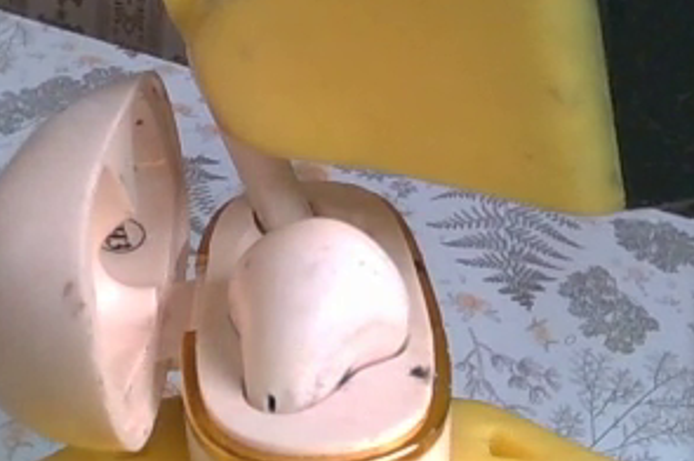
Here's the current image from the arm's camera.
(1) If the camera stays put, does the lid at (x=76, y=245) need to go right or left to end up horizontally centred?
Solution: Right
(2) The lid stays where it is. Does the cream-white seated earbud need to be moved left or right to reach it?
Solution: Left
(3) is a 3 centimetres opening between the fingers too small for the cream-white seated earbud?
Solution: No
